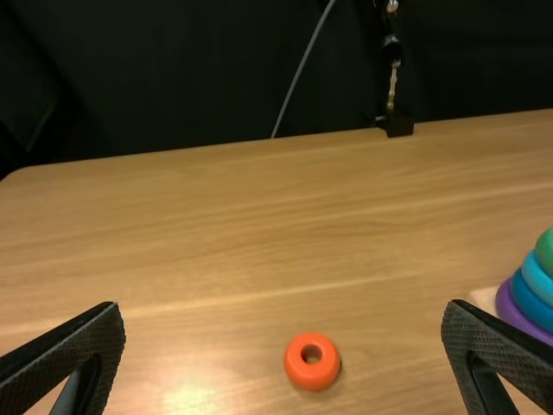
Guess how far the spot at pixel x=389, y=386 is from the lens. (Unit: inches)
10.1 inches.

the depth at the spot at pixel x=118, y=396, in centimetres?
26.2 centimetres.

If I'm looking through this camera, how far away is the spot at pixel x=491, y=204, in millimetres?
426 millimetres.

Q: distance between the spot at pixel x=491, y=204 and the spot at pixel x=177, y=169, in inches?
18.0 inches.

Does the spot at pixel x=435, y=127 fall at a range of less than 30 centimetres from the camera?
Nope.

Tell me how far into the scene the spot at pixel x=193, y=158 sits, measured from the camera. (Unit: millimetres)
575 millimetres.

